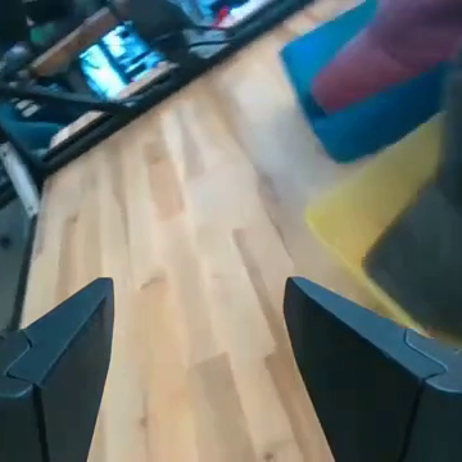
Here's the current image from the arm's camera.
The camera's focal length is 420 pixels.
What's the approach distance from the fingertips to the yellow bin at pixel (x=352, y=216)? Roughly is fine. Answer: 27 cm
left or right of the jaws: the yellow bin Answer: right
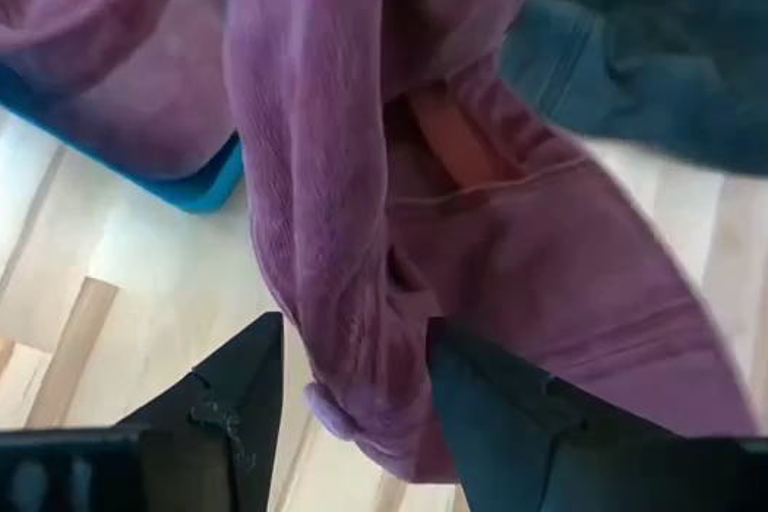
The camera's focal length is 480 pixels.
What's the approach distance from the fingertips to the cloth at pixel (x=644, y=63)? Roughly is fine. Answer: 26 cm
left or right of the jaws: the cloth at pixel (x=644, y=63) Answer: right
